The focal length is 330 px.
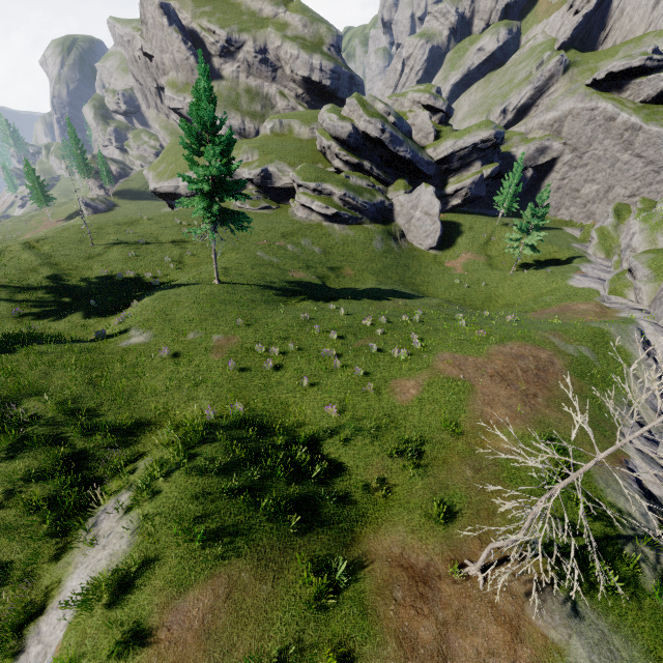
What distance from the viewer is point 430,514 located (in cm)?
1130

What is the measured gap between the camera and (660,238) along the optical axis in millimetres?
33219

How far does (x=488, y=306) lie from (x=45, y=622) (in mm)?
41244

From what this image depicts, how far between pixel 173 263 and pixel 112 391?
20143 mm

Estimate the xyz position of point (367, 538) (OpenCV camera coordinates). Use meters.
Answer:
(1.19, 6.88, 11.03)

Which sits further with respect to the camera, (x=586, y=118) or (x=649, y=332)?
(x=586, y=118)

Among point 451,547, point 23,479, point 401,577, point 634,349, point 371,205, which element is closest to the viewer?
point 401,577

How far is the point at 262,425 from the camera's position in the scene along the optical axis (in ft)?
49.9

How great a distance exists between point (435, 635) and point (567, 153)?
2816 inches

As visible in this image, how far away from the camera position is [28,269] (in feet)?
95.7

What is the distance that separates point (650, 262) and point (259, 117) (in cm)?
6311

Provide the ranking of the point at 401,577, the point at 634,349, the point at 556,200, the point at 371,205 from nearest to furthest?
the point at 401,577, the point at 634,349, the point at 371,205, the point at 556,200

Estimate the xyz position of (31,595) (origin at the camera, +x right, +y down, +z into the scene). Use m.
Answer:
(-8.69, 7.64, 9.60)

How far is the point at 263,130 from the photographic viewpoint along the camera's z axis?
2271 inches

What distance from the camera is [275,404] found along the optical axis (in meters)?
16.8

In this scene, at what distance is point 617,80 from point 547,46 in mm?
20601

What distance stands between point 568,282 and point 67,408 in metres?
44.4

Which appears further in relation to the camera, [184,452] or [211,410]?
[211,410]

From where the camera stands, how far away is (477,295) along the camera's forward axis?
4078 cm

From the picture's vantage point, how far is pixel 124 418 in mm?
14844

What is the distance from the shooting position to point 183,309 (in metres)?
23.7

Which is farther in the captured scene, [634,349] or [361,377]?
[634,349]

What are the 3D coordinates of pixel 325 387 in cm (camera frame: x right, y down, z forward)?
(-30, 302, 1772)
